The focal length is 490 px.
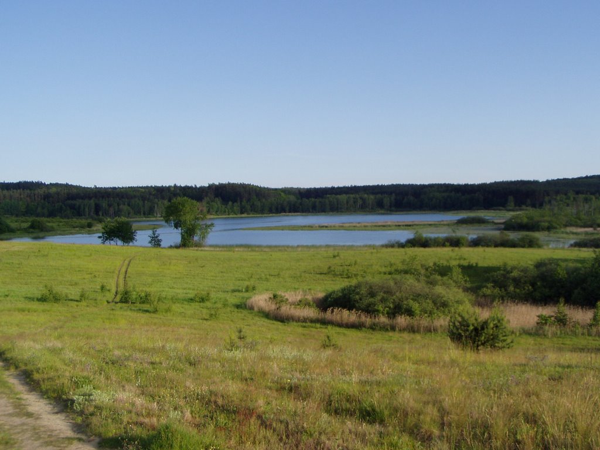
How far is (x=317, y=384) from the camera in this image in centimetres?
784

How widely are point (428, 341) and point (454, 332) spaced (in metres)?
2.84

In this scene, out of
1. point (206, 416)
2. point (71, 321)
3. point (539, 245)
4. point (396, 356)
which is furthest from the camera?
point (539, 245)

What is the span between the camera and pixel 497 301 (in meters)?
28.7

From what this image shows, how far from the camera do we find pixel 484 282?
3497cm

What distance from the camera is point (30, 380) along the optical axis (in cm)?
891

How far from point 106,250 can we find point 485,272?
37418 millimetres

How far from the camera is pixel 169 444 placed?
210 inches

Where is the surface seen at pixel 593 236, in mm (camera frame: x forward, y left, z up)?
(71375, -42342, -1650)

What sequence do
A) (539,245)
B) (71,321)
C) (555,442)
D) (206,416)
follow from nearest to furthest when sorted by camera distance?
1. (555,442)
2. (206,416)
3. (71,321)
4. (539,245)

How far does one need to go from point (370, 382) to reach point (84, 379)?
15.8 feet

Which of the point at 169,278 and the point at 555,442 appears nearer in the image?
the point at 555,442

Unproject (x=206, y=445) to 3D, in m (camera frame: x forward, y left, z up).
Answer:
(5.47, 1.03, -2.44)

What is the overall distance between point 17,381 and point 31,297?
68.1ft

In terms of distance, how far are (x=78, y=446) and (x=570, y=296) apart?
100ft

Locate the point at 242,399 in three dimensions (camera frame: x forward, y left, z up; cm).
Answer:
(712, 83, -251)

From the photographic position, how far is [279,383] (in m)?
8.25

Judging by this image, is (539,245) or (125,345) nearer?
(125,345)

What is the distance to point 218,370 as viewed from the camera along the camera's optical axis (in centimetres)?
920

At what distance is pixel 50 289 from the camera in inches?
1064

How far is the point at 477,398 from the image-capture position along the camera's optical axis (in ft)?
22.6

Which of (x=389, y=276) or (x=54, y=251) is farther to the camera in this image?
(x=54, y=251)

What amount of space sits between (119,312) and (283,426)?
787 inches
